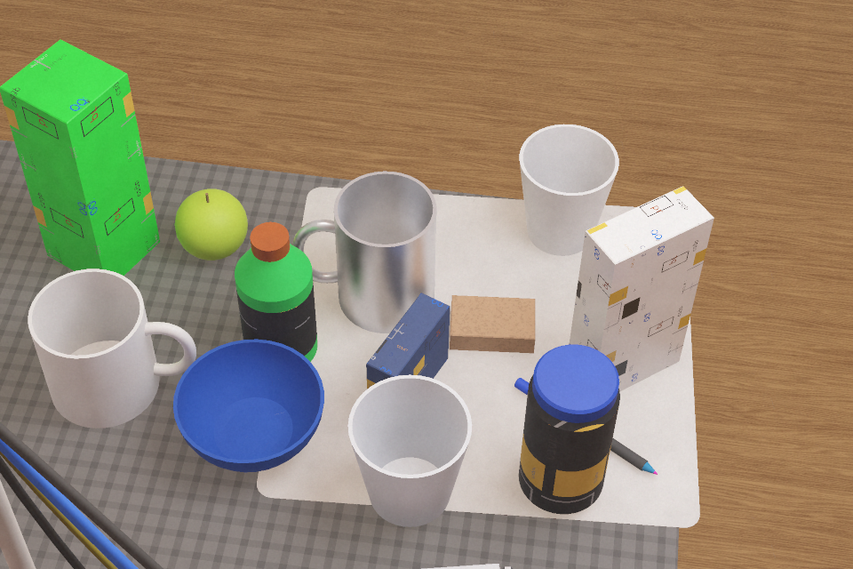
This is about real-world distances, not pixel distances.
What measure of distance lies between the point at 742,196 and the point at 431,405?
1304 mm

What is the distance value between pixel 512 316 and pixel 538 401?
0.196 metres

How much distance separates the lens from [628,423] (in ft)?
3.903

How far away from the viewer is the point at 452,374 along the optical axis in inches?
47.98

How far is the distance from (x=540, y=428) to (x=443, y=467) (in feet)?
0.248

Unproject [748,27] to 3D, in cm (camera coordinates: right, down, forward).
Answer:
(56.5, -45.1, 256.1)

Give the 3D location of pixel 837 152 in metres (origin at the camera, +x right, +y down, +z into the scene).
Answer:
(0.666, -0.214, 2.367)

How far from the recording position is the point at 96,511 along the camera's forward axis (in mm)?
714

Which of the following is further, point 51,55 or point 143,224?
point 143,224

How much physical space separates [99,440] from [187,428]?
3.17 inches

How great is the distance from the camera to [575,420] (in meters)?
1.034

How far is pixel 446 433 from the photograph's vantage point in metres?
1.123

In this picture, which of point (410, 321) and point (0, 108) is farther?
point (0, 108)

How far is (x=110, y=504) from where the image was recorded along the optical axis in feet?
3.727

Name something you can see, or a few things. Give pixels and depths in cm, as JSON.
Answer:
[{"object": "box", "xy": [492, 324], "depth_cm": 122.7}, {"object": "jar", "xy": [569, 428], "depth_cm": 104.0}]

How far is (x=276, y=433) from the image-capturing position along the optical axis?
1.175 metres

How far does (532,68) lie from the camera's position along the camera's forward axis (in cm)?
248.7
